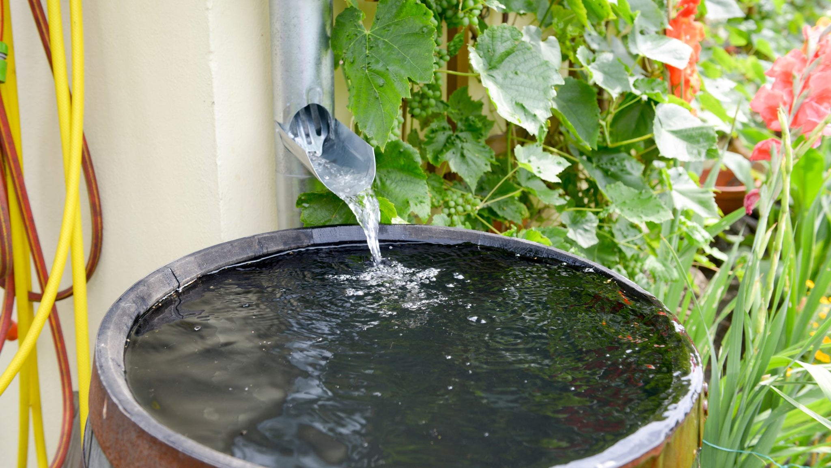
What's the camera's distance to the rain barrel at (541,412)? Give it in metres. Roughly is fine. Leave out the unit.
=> 0.68
